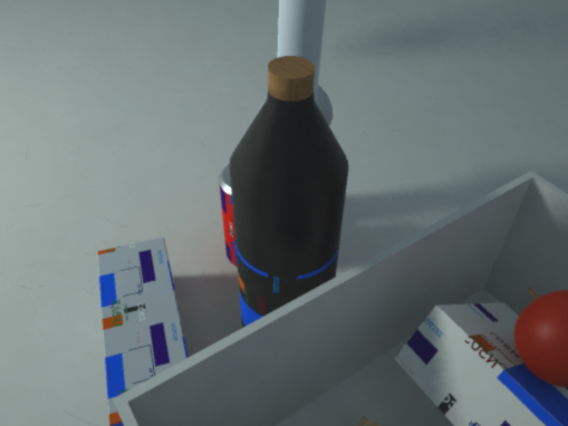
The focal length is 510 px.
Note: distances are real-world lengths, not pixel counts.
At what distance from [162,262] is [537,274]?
0.38m

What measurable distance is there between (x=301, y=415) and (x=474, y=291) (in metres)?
0.24

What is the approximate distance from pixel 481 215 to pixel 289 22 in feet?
0.81

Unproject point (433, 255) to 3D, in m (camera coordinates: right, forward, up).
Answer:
(0.131, 0.446, -0.037)

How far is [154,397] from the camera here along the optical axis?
1.078 ft

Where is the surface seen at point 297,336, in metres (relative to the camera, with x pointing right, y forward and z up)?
(0.010, 0.390, -0.093)

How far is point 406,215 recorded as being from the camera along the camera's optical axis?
26.44 inches

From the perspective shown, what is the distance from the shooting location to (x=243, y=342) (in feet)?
1.15

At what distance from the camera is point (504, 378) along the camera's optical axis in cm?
36.2

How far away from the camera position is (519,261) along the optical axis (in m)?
0.52

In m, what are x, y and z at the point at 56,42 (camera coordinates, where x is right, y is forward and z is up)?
(-0.439, 1.003, 0.329)

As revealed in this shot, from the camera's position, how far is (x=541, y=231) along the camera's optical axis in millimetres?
483

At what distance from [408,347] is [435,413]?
0.11m

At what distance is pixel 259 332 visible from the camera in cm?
35.4

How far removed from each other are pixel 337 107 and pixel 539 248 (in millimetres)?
448

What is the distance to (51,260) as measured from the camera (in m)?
0.61

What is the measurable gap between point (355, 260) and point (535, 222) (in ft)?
0.69

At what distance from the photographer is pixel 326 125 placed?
35.2 cm
